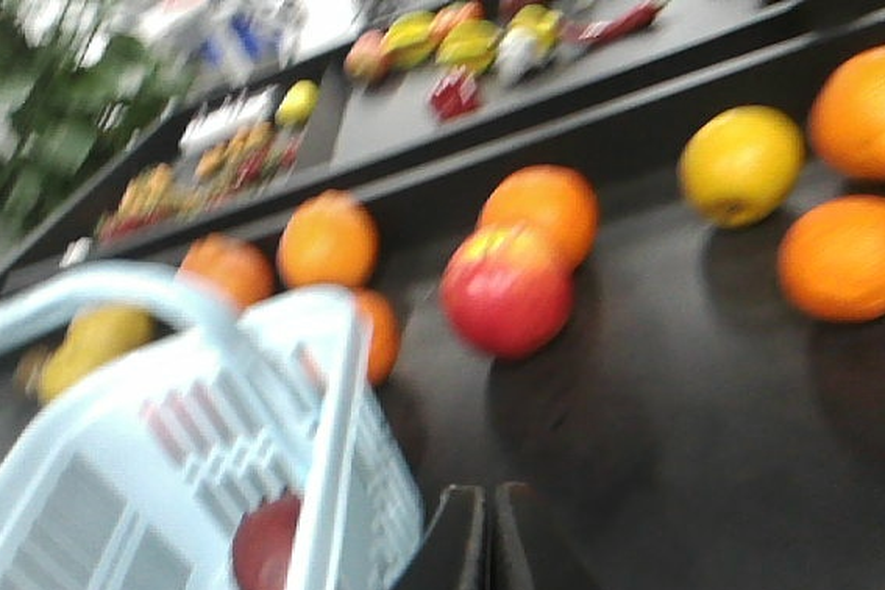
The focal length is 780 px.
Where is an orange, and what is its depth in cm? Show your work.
Pixel: (849, 253)
Endpoints: (849, 195), (849, 320)
Size in pixels = 320 - 195 = 125 px
Actual size ≈ 7.5 cm
Distance = focal length · actual size / size in pixels = 780 · 7.5 / 125 = 46.8 cm
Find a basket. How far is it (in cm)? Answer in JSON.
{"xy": [120, 495], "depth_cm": 46.8}
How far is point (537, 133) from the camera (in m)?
0.753
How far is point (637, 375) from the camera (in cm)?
52.4
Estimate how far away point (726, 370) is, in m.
0.496
